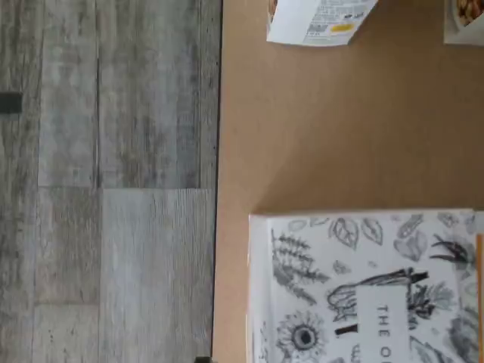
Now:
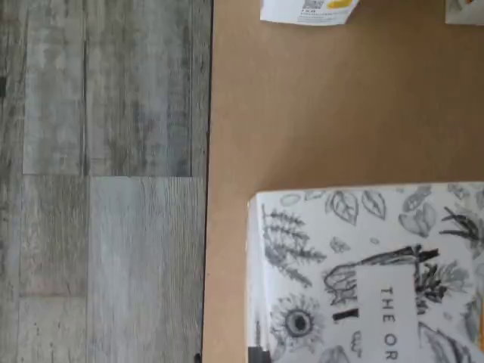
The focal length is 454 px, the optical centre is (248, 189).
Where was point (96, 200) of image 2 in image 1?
[108, 212]
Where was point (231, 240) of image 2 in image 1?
[239, 250]
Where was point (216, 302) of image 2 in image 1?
[225, 310]
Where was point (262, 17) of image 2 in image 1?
[268, 39]
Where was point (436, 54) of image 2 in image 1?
[435, 73]
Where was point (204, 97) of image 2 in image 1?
[212, 112]
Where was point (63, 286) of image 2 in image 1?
[77, 294]
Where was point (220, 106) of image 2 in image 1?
[229, 122]
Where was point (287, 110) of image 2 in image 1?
[293, 127]
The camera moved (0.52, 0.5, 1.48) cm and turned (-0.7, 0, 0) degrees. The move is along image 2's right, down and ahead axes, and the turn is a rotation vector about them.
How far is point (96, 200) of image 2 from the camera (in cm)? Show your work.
Match in image 1: (108, 212)
Lens distortion: small
With the camera's turn undone = (108, 212) rotated by (0.7, 0, 0) degrees = (108, 206)
Shift in x = 108 - 96 = 12 px
Pixels from centre = 108 - 248 = -140 px
Depth = (focal length * move right - pixels from centre * move ahead) / shift = (454 * 0.52 - (-140) * 1.48) / 12 = (236.08 - (-207.2)) / 12 = 443.28 / 12 = 36.9 cm
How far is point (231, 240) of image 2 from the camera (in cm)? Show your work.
Match in image 1: (239, 250)
Lens distortion: small
With the camera's turn undone = (239, 250) rotated by (0.7, 0, 0) degrees = (239, 244)
Shift in x = 239 - 231 = 8 px, too small to triangulate
Depth by eye ~ 30.4 cm
